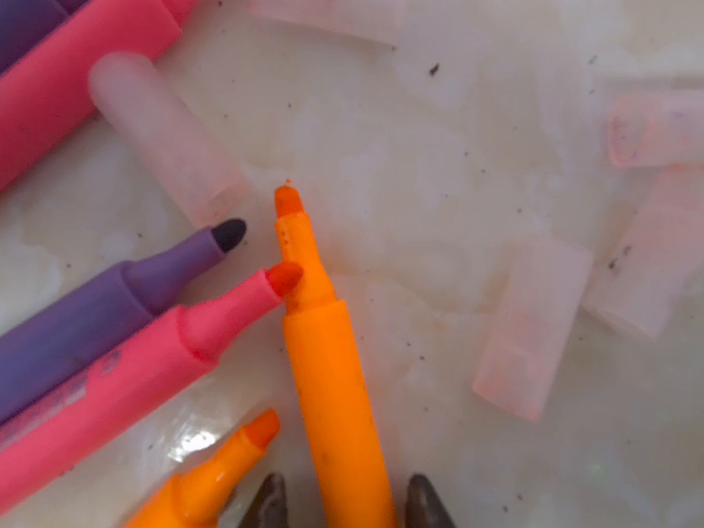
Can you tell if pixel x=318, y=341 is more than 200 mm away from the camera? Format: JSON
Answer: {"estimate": false}
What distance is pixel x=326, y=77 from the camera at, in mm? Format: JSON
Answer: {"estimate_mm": 98}
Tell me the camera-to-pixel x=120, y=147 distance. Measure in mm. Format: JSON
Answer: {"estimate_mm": 98}
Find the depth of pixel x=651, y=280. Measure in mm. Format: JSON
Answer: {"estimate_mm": 96}
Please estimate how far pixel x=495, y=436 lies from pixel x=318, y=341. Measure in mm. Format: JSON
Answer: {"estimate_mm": 49}
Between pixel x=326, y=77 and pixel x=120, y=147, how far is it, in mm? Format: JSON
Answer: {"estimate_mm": 52}
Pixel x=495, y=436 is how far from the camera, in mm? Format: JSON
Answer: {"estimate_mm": 99}
